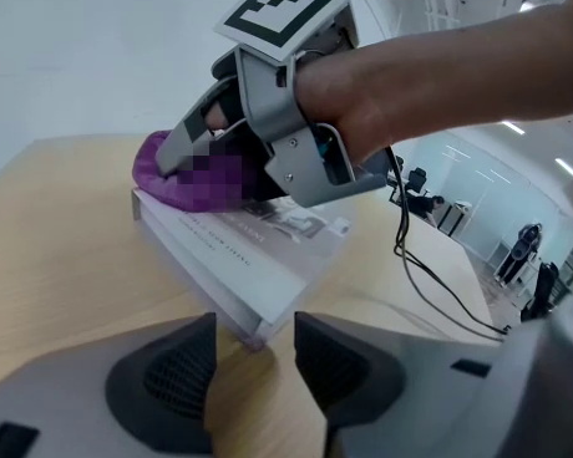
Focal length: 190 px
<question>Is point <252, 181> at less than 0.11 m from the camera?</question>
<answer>No.</answer>
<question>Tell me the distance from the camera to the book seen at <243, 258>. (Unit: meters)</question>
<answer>0.116</answer>
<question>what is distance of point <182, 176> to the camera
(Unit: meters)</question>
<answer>0.138</answer>
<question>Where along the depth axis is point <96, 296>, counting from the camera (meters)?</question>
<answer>0.083</answer>
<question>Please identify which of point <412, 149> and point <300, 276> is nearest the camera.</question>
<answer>point <300, 276></answer>
